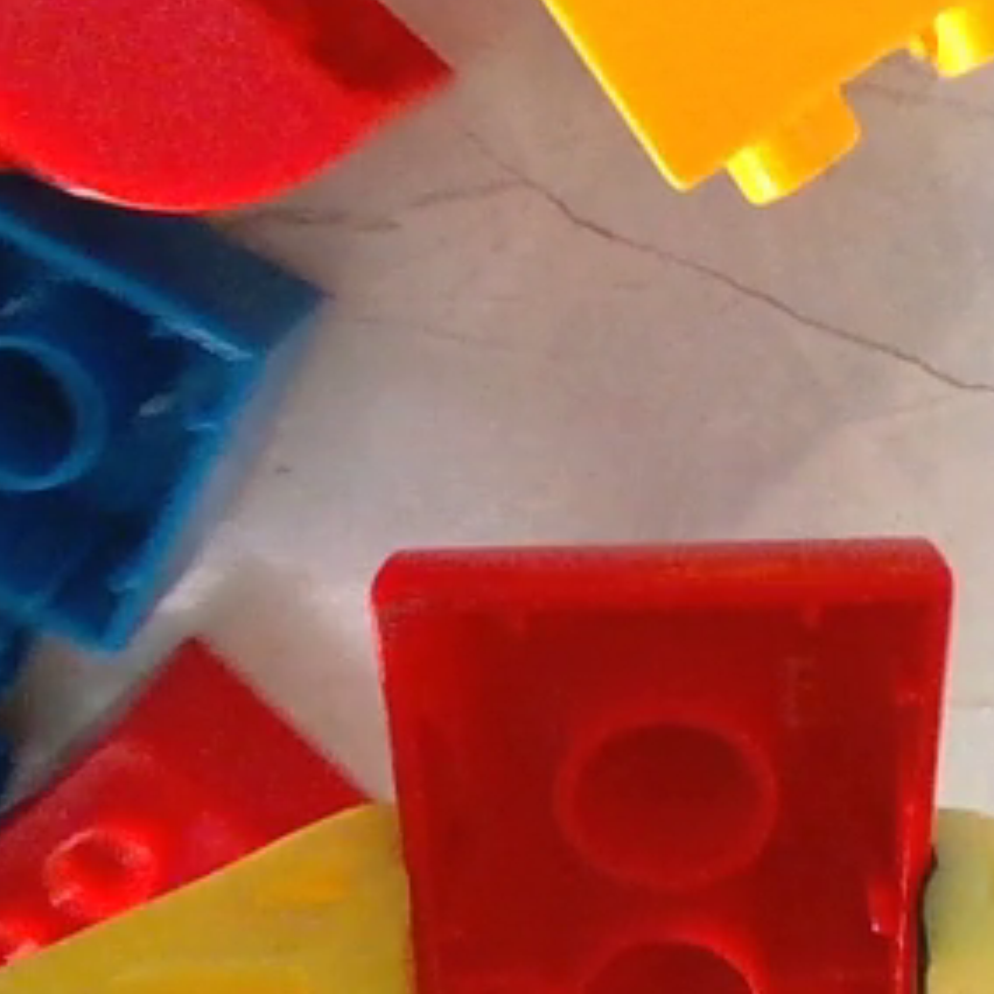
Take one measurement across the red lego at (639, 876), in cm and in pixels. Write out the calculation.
Real size ≈ 2.9 cm
Endpoints: (407, 876), (922, 876)
Size in the image = 922 - 407 = 515 px
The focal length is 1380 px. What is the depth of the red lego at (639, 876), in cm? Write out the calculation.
Distance = focal length * real size / size in the image = 1380 * 2.9 / 515 = 7.8 cm
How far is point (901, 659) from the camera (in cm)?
7.5
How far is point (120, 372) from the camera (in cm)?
11.1
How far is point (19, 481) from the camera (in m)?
0.11
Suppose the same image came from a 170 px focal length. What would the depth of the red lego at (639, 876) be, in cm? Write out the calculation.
Distance = focal length * real size / size in the image = 170 * 2.9 / 515 = 1.0 cm
